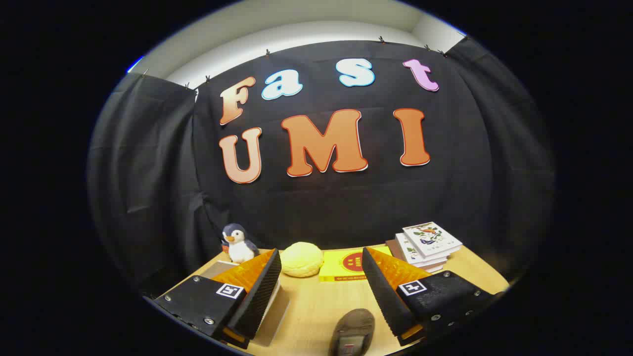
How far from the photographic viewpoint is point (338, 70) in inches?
24.50

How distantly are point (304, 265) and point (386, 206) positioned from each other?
0.45 meters

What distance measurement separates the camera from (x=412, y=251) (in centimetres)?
43.9

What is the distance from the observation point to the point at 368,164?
67.1 cm

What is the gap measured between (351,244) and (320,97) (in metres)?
0.81

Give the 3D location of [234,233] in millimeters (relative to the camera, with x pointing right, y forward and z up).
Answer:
(-350, 564, -229)

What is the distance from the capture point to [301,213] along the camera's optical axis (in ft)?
2.48

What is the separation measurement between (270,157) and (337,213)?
434 mm

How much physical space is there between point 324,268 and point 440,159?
2.408 ft

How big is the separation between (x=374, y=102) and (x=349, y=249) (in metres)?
0.74

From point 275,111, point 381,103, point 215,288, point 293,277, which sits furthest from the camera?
point 275,111

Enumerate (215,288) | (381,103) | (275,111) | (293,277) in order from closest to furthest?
1. (215,288)
2. (293,277)
3. (381,103)
4. (275,111)

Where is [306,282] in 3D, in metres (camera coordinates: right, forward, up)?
(-0.048, 0.454, -0.382)

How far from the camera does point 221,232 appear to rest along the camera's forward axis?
907mm

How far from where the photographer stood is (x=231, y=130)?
79.1 cm

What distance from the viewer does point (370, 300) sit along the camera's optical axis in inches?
12.71

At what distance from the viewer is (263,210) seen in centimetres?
79.8

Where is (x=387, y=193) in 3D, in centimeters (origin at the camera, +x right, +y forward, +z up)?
(29.6, 67.5, -4.4)

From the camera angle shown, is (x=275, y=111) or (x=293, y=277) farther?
(x=275, y=111)

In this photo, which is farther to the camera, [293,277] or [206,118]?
[206,118]

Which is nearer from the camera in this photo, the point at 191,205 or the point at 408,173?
the point at 408,173

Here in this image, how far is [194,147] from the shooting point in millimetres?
867

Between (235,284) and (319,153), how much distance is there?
2.151 feet
